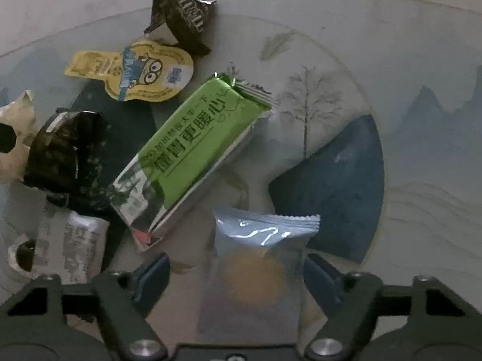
Question: I want to know how far the green wrapper seen at x=198, y=134 is from the camera. In millimeters, please. Digits only.
Answer: 179

Question: What's the biggest dimension of the green wrapper seen at x=198, y=134? In millimeters, please. Digits only.
Answer: 114

Question: how far away is the yellow snack packet seen at x=150, y=71 from the camera in this shot
In millimeters, please. Digits only.
Answer: 207

